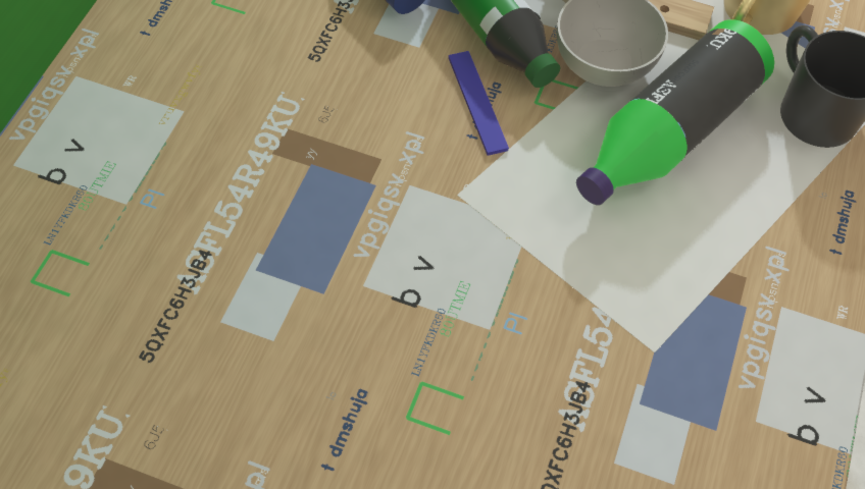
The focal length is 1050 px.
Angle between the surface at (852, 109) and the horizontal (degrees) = 88
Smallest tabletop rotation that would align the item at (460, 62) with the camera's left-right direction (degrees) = 73
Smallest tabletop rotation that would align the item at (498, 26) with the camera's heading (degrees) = 33
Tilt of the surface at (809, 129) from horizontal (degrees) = 87
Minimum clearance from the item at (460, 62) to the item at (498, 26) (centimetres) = 1.5
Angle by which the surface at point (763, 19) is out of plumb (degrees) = 7
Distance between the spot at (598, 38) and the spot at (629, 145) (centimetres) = 17.2
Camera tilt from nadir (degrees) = 30
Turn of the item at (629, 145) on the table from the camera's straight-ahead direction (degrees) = 41
